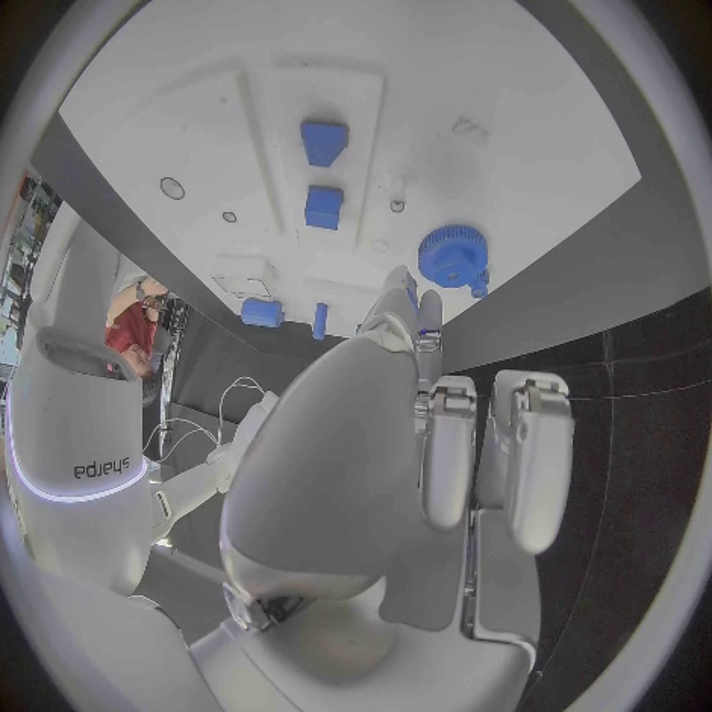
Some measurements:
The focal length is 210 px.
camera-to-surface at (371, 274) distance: 21.9cm
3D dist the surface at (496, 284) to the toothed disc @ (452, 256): 8.6cm
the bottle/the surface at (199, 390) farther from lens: no bottle visible
